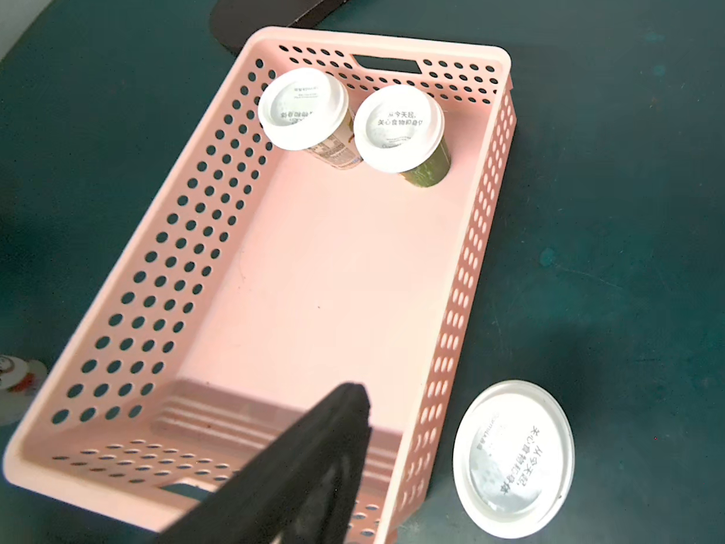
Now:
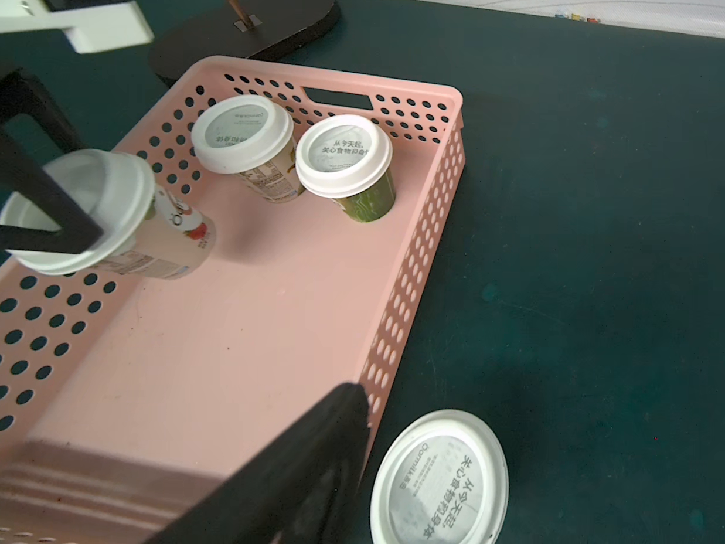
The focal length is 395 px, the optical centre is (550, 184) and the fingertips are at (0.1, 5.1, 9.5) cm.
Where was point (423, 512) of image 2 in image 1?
[499, 471]
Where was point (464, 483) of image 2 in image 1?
[534, 449]
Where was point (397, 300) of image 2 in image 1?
[461, 272]
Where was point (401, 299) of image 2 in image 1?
[465, 270]
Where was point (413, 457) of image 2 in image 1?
[486, 423]
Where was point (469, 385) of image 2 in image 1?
[533, 346]
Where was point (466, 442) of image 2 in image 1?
[534, 413]
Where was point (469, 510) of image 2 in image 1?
[539, 473]
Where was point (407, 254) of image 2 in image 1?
[467, 228]
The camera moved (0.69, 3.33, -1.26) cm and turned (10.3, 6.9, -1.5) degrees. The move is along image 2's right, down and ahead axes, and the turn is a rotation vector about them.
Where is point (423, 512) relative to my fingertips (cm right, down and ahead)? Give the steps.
In image 1: (499, 471)
Lens distortion: small
Without the rotation = (499, 471) rotated by (-10.3, -6.9, 1.5) degrees = (426, 606)
Disparity in y = 606 - 512 = 94 px
Pixels from centre = 606 - 184 = 422 px
Depth = (focal length * move down - pixels from centre * move ahead) / disparity = (395 * 3.33 - 422 * (-1.26)) / 94 = (1315.35 - (-531.72)) / 94 = 1847.07 / 94 = 19.6 cm
Right of the camera: about -6.4 cm
Down from the camera: about 15.2 cm
From the fingertips = (right, down, depth) - fingertips = (-6.4, 15.2, 19.6) - (0.1, 5.1, 9.5) = (-6.5, 10.1, 10.1) cm
If I closed now, would that point be between the fingertips? no
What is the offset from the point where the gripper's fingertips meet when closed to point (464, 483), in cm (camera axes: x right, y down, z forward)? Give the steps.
In image 1: (534, 449)
Lens distortion: small
Without the rotation = (534, 449) rotated by (-10.3, -6.9, 1.5) degrees = (470, 572)
Disparity in y = 572 - 483 = 89 px
Pixels from centre = 572 - 184 = 388 px
Depth = (focal length * move down - pixels from centre * move ahead) / disparity = (395 * 3.33 - 388 * (-1.26)) / 89 = (1315.35 - (-488.88)) / 89 = 1804.23 / 89 = 20.3 cm
Right of the camera: about -4.5 cm
Down from the camera: about 14.4 cm
From the fingertips = (right, down, depth) - fingertips = (-4.5, 14.4, 20.3) - (0.1, 5.1, 9.5) = (-4.6, 9.3, 10.8) cm
If I closed now, would that point be between the fingertips? no
